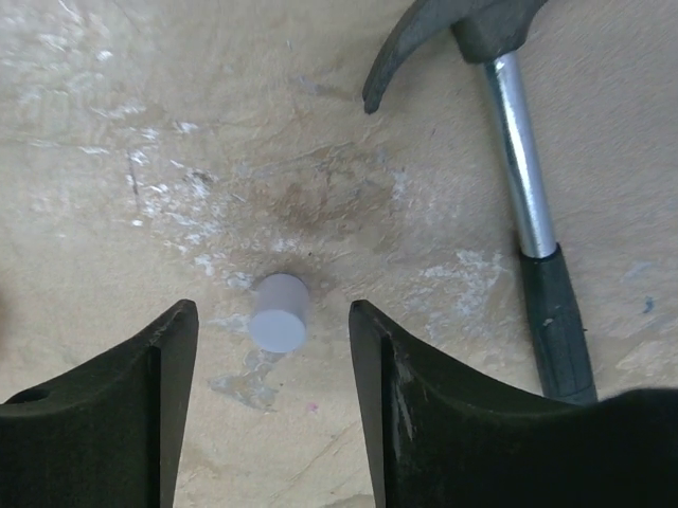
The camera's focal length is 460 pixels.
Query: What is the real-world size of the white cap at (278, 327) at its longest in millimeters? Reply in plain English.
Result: I make the white cap at (278, 327) about 28 mm.
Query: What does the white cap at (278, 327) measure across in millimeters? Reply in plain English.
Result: Probably around 17 mm.
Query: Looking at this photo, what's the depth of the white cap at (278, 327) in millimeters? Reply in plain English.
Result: I'd estimate 156 mm.
